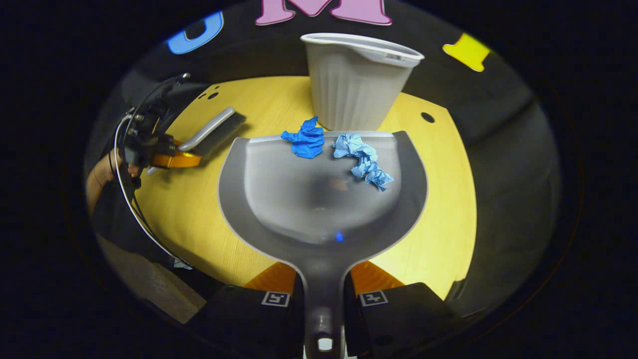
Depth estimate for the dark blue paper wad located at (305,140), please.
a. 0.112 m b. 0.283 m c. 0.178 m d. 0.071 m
c.
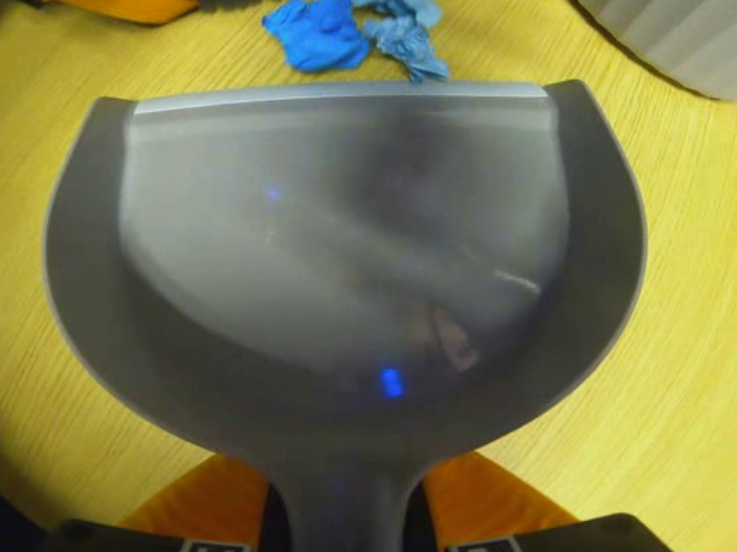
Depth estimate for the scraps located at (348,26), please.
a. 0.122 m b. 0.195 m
b.
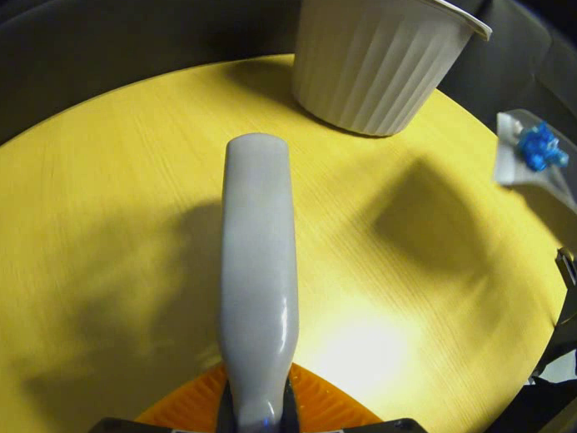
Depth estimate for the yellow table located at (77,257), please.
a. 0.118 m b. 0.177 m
b.
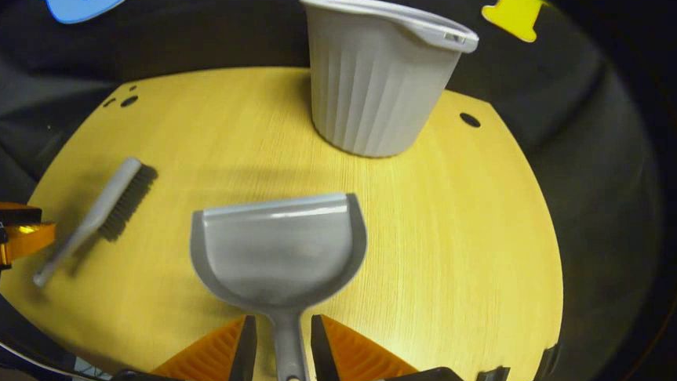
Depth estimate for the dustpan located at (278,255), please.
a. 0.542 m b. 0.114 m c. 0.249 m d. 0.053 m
c.
